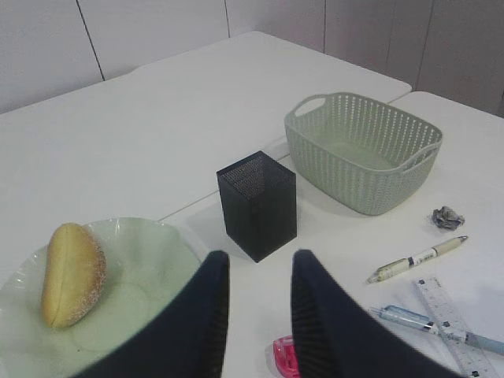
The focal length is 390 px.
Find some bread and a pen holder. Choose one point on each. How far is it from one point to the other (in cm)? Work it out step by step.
Bread: pixel (75, 259), depth ≈ 43.4 cm
Pen holder: pixel (256, 185), depth ≈ 52.7 cm
Difference in the image plane ≈ 21.7 cm
Depth difference = 52.7 - 43.4 = 9.3 cm
Distance = √(difference in the image plane² + depth difference²) = √(21.7² + 9.3²) = 23.6 cm
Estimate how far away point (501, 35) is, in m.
1.50
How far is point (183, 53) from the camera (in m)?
1.13
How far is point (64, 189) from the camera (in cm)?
66.1
